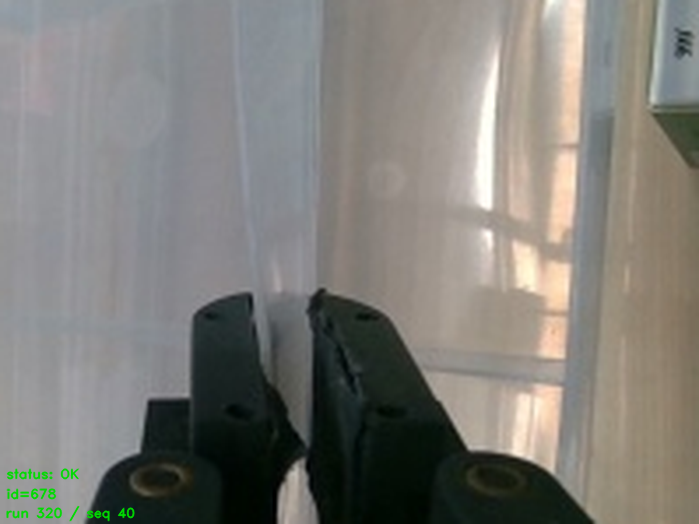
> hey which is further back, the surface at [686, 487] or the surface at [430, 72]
It's the surface at [430, 72].
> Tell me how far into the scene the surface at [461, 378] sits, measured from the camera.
284 millimetres or so.
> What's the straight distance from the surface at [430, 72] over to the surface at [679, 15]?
The distance is about 130 millimetres.
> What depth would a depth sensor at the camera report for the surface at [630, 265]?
The depth is 262 millimetres.
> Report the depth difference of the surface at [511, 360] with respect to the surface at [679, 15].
I'd say 108 millimetres.
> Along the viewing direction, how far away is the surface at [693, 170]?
Roughly 256 millimetres.
